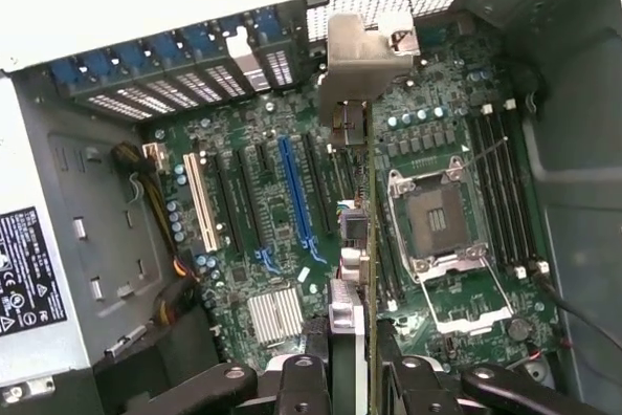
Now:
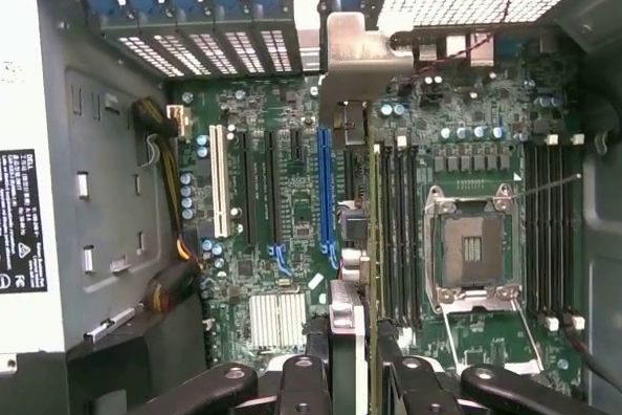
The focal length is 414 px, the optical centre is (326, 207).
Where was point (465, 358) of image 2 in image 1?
[450, 318]
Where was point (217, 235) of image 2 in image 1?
[208, 250]
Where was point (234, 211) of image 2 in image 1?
[219, 226]
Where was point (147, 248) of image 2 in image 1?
[148, 272]
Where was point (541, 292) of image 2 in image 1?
[507, 246]
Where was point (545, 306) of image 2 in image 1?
[512, 258]
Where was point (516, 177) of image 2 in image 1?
[464, 148]
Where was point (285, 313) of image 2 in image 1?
[281, 308]
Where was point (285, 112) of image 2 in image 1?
[247, 130]
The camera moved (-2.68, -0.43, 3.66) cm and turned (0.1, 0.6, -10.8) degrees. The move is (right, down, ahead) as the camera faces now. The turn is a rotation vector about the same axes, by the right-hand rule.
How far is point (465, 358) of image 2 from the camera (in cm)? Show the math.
In image 1: (450, 318)
Lens distortion: small
Corrected for the turn = (450, 318) rotated by (-0.1, -0.6, 10.8) degrees = (422, 339)
Disparity in x = 422 − 465 = -43 px
Pixels from centre = 422 − 326 = 96 px
Depth = (focal length × move right − pixels from centre × move ahead) ÷ disparity = (414 × (-2.68) − 96 × 3.66) ÷ (-43) = (-1109.52 − 351.36) ÷ (-43) = -1460.88 ÷ (-43) = 34.0 cm
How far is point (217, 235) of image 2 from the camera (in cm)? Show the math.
In image 1: (208, 250)
Lens distortion: small
Corrected for the turn = (208, 250) rotated by (-0.1, -0.6, 10.8) degrees = (197, 228)
Disparity in x = 197 − 217 = -20 px
Pixels from centre = 197 − 326 = -129 px
Depth = (focal length × move right − pixels from centre × move ahead) ÷ disparity = (414 × (-2.68) − (-129) × 3.66) ÷ (-20) = (-1109.52 − (-472.14)) ÷ (-20) = -637.38 ÷ (-20) = 31.9 cm
